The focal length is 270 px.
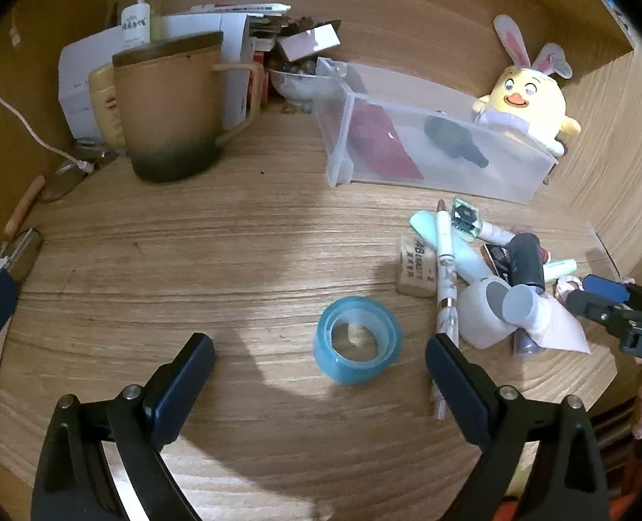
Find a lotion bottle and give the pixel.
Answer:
(136,18)

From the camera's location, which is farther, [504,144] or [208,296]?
[504,144]

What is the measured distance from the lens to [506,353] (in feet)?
0.43

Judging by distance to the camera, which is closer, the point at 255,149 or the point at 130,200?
the point at 130,200

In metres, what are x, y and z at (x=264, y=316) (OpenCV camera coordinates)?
(-0.029, 0.028, 0.132)

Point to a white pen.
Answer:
(444,258)

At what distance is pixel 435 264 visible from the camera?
0.510 feet

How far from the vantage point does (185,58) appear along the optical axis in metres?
0.12

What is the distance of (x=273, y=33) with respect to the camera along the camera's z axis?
0.23m

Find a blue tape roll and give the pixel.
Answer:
[357, 342]

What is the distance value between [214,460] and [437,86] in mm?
419

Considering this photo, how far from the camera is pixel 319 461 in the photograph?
91 millimetres

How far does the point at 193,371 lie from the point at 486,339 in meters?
0.14

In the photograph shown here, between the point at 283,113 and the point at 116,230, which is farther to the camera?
the point at 283,113

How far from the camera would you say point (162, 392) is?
0.07m

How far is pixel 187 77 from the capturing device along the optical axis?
0.432 feet

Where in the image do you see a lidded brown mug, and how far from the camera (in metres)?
(169, 109), 0.142 metres

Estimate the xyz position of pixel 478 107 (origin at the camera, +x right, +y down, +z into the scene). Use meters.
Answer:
(0.233, -0.226, 0.299)

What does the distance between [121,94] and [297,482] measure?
250 mm

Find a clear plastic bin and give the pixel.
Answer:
[429,132]

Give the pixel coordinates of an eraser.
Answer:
(415,265)

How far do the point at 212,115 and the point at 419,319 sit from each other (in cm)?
20.2

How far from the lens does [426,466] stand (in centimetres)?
9.0
